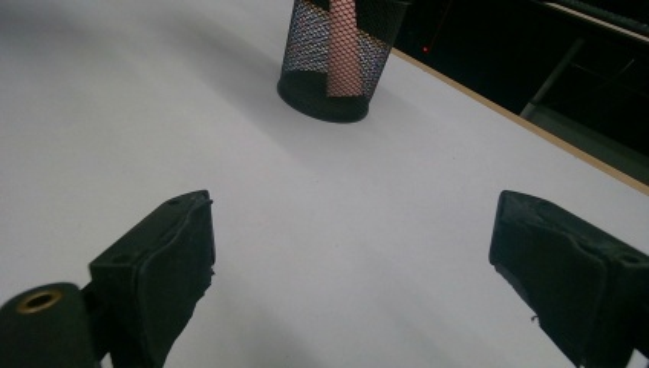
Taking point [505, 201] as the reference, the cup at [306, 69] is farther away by 159 mm.
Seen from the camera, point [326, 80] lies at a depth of 249 mm.
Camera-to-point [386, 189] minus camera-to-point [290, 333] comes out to 88 mm.
